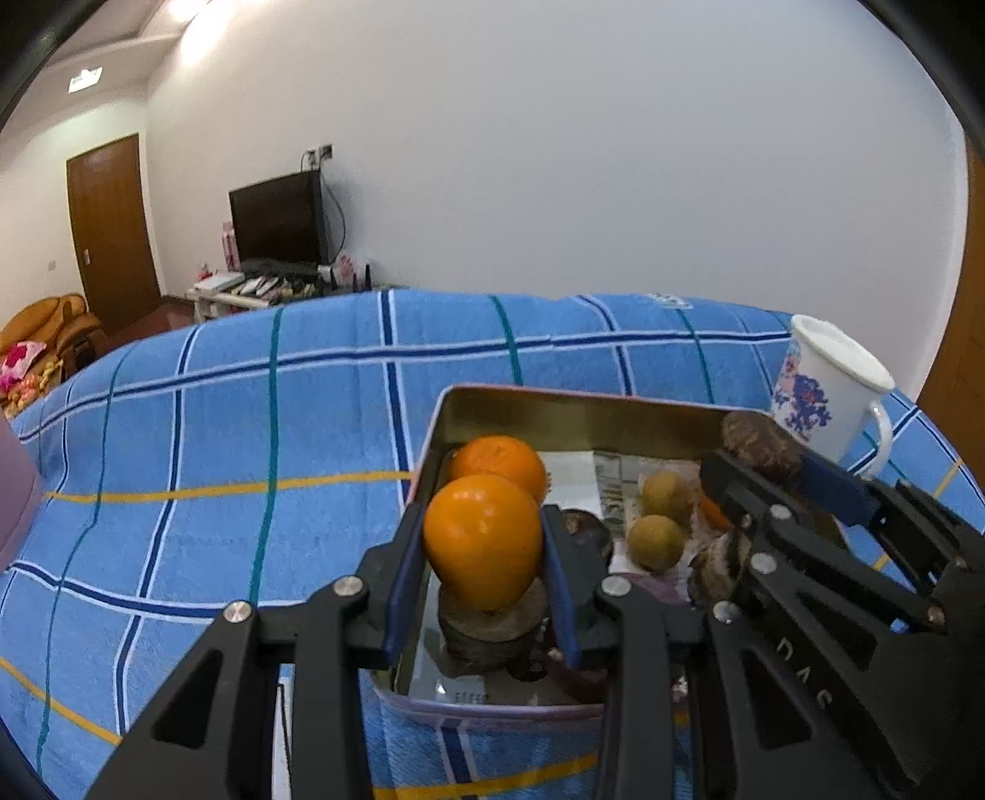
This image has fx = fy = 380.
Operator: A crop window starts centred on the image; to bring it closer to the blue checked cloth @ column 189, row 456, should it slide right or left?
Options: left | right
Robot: left
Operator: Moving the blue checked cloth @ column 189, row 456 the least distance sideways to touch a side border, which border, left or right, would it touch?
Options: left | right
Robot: left
